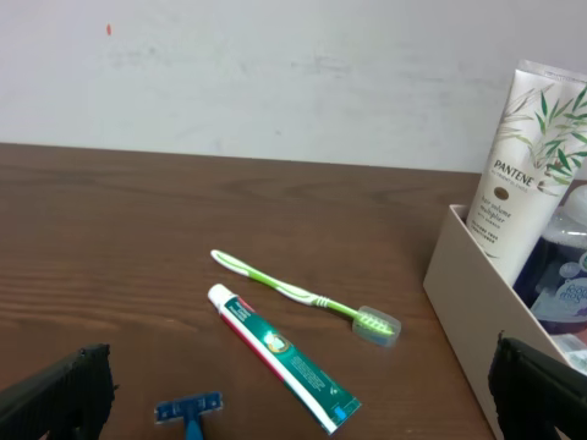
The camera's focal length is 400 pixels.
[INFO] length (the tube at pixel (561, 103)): 0.13 m
